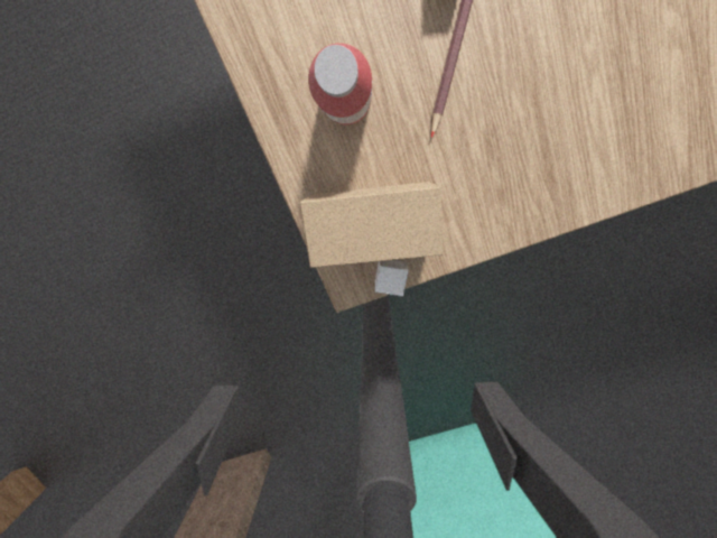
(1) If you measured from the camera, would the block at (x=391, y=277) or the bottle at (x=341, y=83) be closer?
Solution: the bottle
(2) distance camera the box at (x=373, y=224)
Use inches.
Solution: 11.9 in
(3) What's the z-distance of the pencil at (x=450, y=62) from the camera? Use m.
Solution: 0.309 m
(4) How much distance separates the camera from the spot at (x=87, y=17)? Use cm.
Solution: 98.3 cm
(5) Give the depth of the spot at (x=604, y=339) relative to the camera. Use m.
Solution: 1.280 m
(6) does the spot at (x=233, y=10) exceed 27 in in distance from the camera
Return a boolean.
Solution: false
